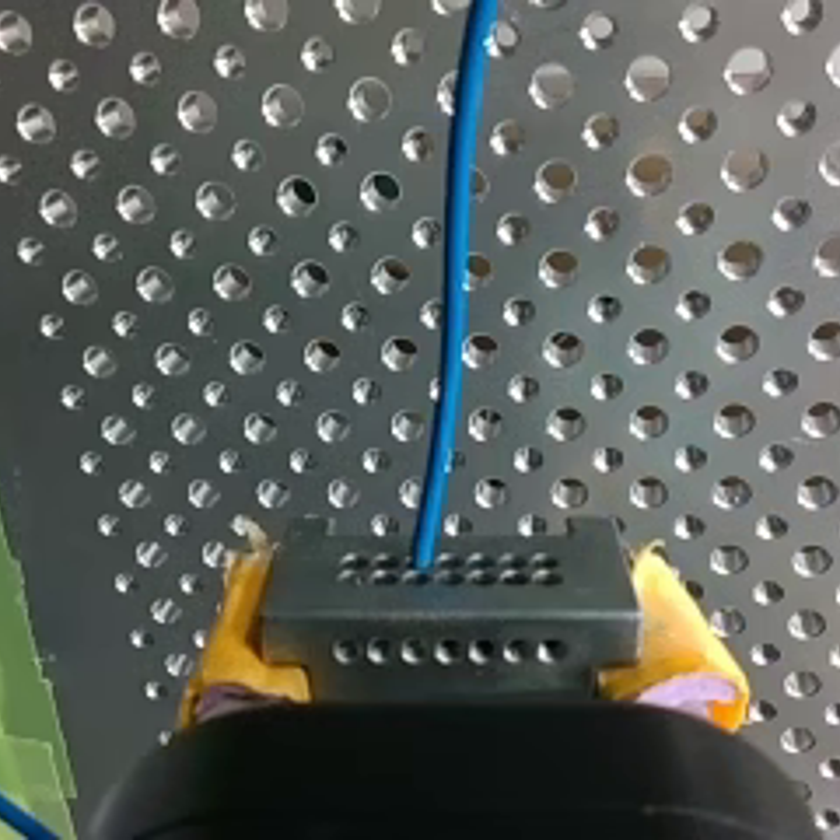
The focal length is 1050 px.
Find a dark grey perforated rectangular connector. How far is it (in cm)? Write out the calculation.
Pixel: (495, 624)
Opposite edges: (264, 609), (638, 609)
Span in pixels = 638 - 264 = 374 px
Physical span ≈ 4.1 cm
Distance = focal length · physical span / span in pixels = 1050 · 4.1 / 374 = 11.5 cm
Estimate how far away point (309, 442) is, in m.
0.276
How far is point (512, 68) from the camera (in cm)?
22.4
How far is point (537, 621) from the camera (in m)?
0.112
